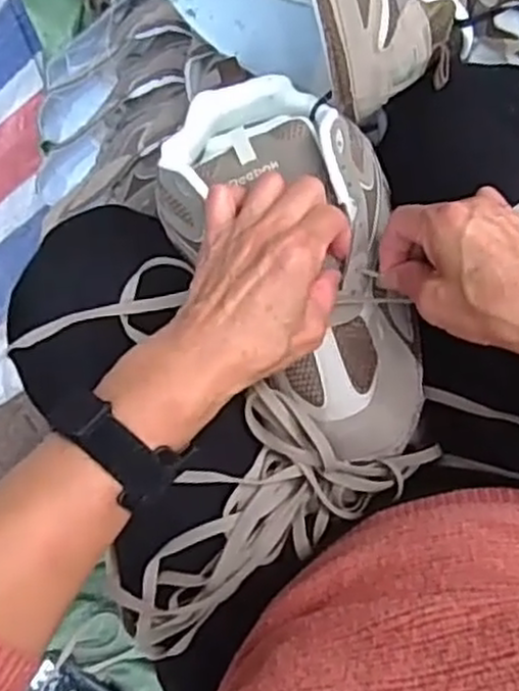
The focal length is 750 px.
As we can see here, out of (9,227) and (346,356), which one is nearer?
(346,356)

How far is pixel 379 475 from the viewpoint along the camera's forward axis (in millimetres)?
474

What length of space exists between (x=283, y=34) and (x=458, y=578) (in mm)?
406

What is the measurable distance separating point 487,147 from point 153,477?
0.309 m

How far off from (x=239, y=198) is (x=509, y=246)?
0.511 ft

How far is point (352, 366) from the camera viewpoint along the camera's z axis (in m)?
0.457

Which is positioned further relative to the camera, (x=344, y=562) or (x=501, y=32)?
(x=501, y=32)

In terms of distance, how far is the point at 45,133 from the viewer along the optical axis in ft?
2.627

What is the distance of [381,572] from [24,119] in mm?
738

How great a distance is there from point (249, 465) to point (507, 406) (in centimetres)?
16.2

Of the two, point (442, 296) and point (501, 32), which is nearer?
point (442, 296)

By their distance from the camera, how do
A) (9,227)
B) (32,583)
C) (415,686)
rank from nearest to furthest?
(415,686)
(32,583)
(9,227)

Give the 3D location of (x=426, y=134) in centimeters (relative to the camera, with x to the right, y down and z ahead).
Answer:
(11.9, -15.1, 51.7)

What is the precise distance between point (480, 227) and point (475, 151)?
14.3 cm

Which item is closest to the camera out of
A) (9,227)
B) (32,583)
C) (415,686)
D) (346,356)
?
(415,686)

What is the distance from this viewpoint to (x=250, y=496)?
0.467 metres

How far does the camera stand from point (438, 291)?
387 mm

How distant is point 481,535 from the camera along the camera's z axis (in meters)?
0.343

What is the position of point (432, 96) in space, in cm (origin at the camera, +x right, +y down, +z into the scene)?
(12.0, -17.3, 50.3)

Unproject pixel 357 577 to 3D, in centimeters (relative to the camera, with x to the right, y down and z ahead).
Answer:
(4.5, 10.7, 35.2)

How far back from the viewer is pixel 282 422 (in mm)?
467

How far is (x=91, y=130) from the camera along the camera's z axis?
772 millimetres

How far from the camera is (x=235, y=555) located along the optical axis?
457mm
